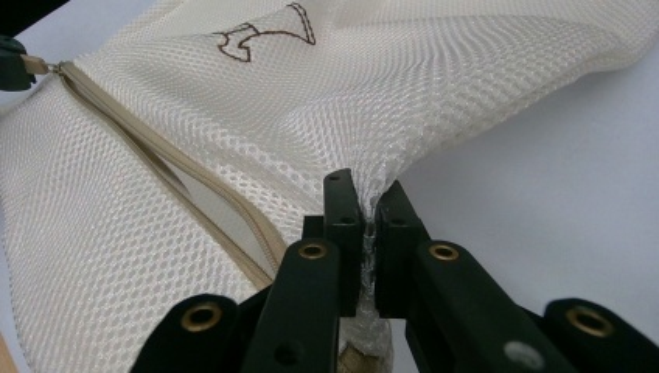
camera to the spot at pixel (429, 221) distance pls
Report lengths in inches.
That's 7.2 inches.
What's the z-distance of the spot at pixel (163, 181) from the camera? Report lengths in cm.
The depth is 16.3 centimeters.
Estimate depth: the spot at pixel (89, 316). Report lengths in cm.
I'd say 12.2 centimeters.
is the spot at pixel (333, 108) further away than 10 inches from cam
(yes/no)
No.
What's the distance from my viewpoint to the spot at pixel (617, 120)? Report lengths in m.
0.192 meters from the camera.
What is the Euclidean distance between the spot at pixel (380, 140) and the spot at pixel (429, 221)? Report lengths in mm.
Around 88 millimeters.
